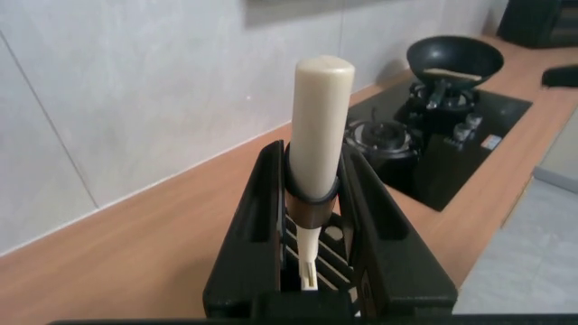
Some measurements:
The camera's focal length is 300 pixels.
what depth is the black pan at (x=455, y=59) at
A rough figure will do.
roughly 100 cm
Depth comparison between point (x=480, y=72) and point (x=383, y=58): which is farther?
point (x=383, y=58)
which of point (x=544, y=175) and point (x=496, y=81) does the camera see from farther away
point (x=544, y=175)
